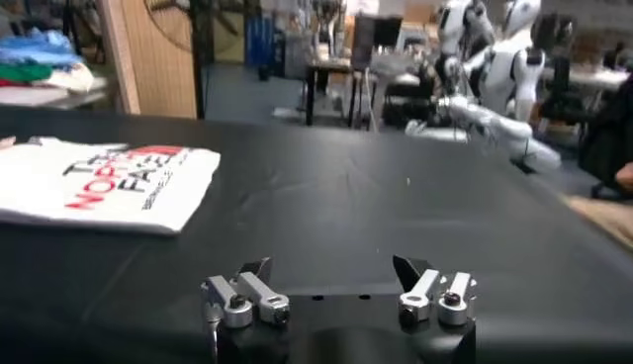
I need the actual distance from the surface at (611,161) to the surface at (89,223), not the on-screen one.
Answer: 236.7 cm.
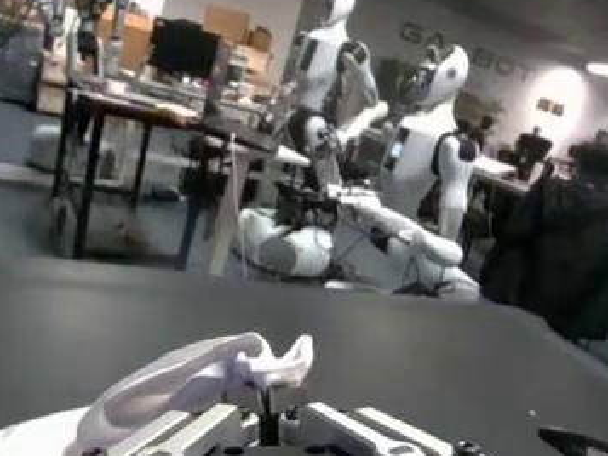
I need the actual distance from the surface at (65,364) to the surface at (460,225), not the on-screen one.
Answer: 177.1 cm.
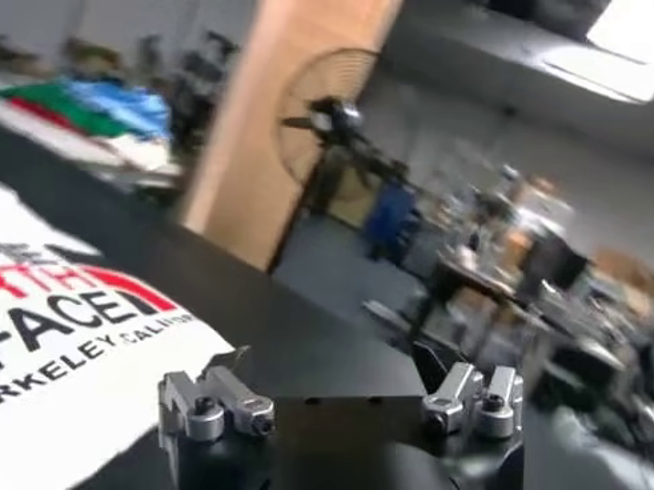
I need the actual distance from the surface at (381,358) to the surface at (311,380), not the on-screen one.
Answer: 12.4 cm.
